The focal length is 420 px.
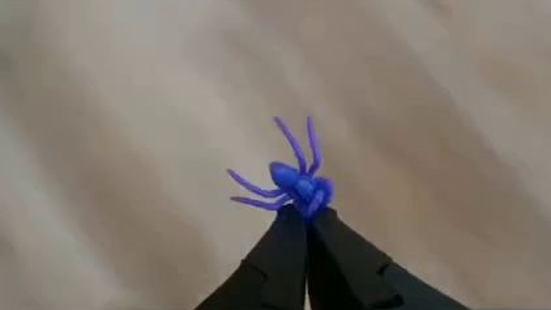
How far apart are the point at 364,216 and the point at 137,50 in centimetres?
11.4

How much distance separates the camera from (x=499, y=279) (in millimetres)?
145

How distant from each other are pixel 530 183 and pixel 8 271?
0.801 ft

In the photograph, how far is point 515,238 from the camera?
141mm

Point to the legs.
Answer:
[314, 151]

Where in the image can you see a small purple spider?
(291, 183)

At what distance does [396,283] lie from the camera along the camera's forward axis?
6.6cm

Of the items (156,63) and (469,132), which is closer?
(469,132)

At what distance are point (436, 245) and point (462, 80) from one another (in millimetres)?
57

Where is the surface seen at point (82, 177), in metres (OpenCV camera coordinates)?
(-0.089, 0.010, 0.194)

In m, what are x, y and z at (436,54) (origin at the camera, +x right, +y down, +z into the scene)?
(0.053, -0.033, 0.140)

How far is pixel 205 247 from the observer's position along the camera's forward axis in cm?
18.0

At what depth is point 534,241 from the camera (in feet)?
0.46

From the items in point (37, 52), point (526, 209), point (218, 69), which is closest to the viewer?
point (526, 209)

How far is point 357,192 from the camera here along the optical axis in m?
0.16

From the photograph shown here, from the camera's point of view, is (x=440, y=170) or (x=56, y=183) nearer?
(x=440, y=170)

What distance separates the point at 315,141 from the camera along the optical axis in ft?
0.51

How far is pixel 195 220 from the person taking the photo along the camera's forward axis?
17.9 centimetres

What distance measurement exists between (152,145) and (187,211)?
0.03 m
